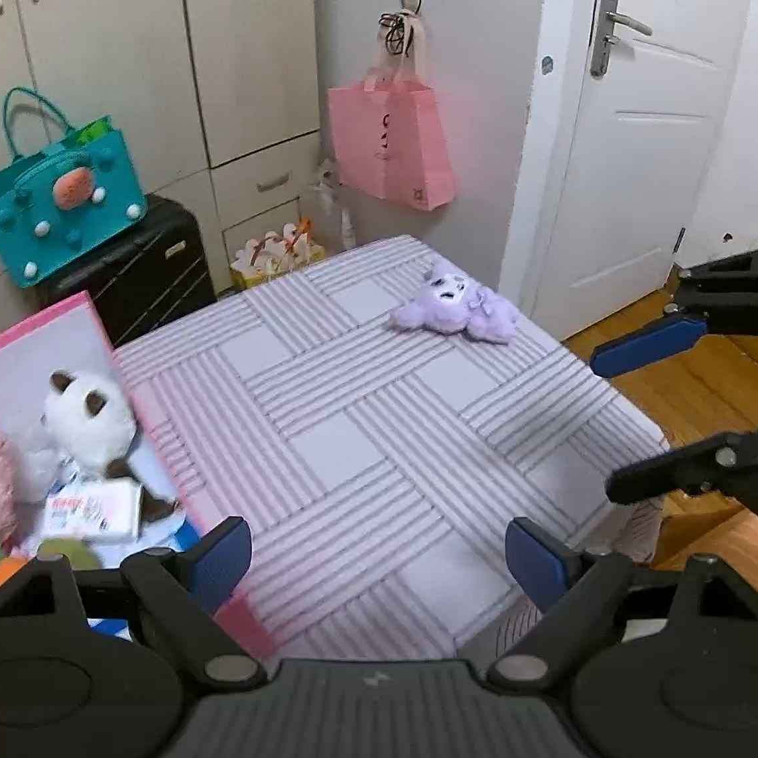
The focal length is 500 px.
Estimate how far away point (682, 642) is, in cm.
5.5
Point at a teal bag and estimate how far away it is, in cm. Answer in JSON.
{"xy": [70, 195], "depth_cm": 65.2}
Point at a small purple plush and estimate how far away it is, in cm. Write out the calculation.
Pixel: (450, 304)
Opposite edges: (419, 292), (498, 343)
Span in the image = √((498 - 419)² + (343 - 292)²) = 94 px
True span ≈ 8.5 cm
Depth = focal length · true span / span in the image = 500 · 8.5 / 94 = 45.2 cm
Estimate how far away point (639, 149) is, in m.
0.937
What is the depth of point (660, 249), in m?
1.360
